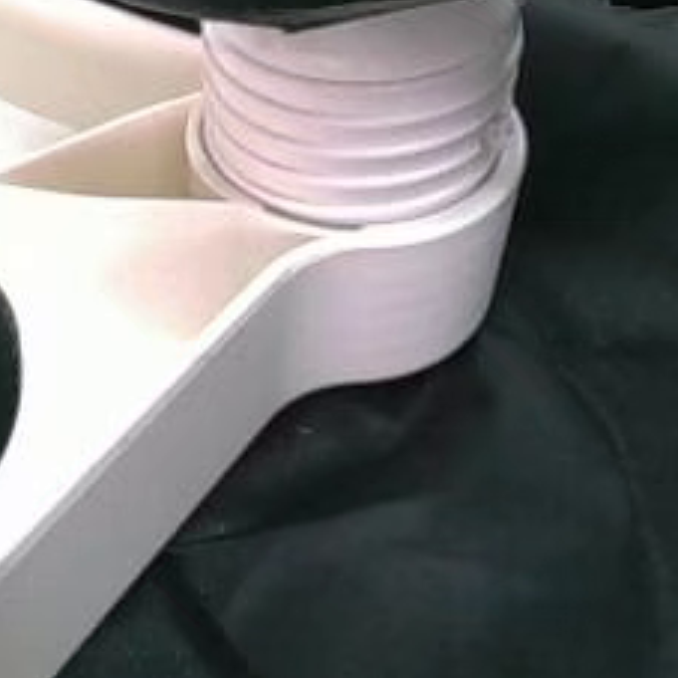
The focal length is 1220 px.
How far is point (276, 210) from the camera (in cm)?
20.5
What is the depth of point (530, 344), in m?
0.238
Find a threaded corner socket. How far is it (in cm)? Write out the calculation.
Location: (353, 141)
Edge pixels: (188, 133), (512, 102)
Size in the image = sqrt((512 - 188)^2 + (133 - 102)^2) = 325 px
Real size ≈ 5.5 cm
Distance = focal length * real size / size in the image = 1220 * 5.5 / 325 = 20.6 cm
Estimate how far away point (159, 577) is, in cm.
20.3
